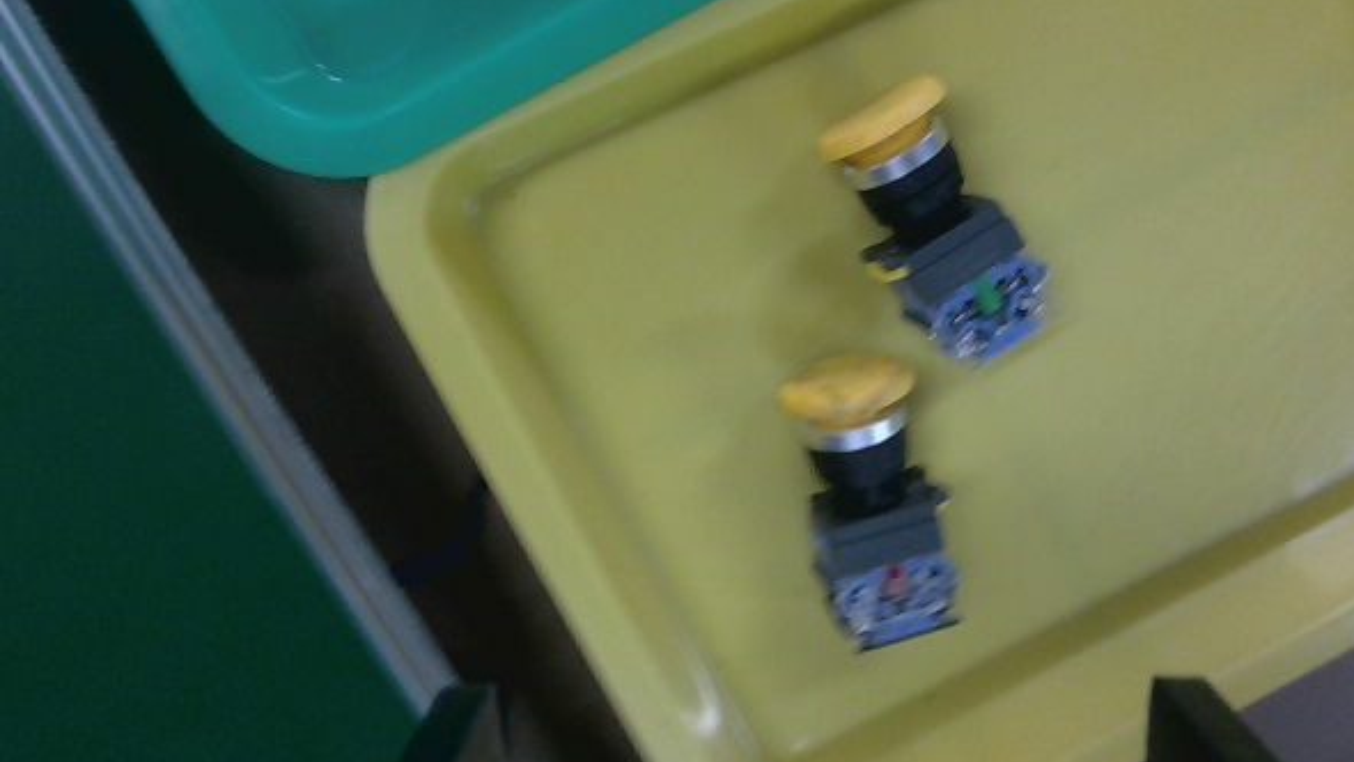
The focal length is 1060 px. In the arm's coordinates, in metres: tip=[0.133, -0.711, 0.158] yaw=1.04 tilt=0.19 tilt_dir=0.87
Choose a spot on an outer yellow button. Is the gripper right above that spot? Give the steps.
Outer yellow button: at (889, 125)
Where the gripper would land: (684, 455)
Error right in the picture: about 0.052 m
Error up in the picture: about 0.095 m
Picture right, in the arm's axes = (cos(yaw), sin(yaw)) = (cos(1.04), sin(1.04)) = (0.506, 0.862)
Picture up, in the arm's axes = (-sin(yaw), cos(yaw)) = (-0.862, 0.506)
Move = error right * picture right + error up * picture up = 0.052 * (0.506, 0.862) + 0.095 * (-0.862, 0.506) = (-0.056, 0.093) m
New position = tip + move = (0.133, -0.711) + (-0.056, 0.093) = (0.077, -0.618) m
Distance to move = sqrt((-0.056)^2 + 0.093^2) = 0.109 m
Lined up (within 0.02 m)? 0.109 >= 0.02, so no
